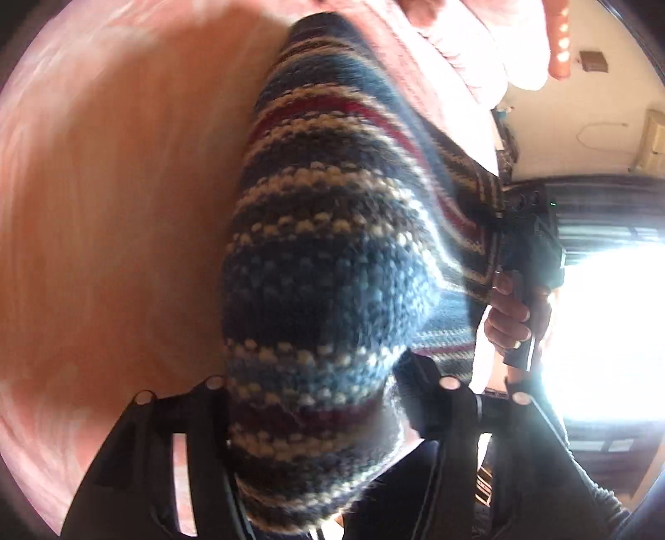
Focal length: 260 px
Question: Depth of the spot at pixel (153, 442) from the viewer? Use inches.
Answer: around 1.8 inches

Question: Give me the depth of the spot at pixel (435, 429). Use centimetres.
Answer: around 6.5 centimetres

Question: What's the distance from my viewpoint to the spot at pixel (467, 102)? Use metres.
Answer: around 0.458 metres

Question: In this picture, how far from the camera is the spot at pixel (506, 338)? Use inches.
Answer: around 7.5 inches

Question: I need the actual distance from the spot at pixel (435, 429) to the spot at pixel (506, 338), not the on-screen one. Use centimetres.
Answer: around 17.8 centimetres

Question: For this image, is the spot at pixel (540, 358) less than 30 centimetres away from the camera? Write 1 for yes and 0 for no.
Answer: 1

